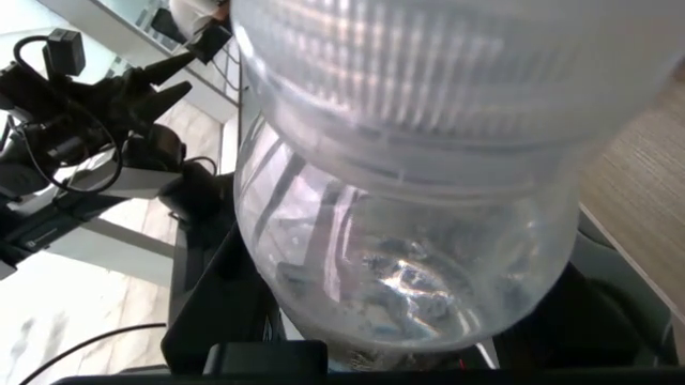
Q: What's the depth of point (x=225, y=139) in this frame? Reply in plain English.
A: It's about 2.8m away.
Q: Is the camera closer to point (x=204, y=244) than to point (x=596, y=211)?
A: nope
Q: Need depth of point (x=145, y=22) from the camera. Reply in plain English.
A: Close to 2.8m.
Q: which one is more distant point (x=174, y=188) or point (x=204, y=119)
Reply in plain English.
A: My answer is point (x=204, y=119).
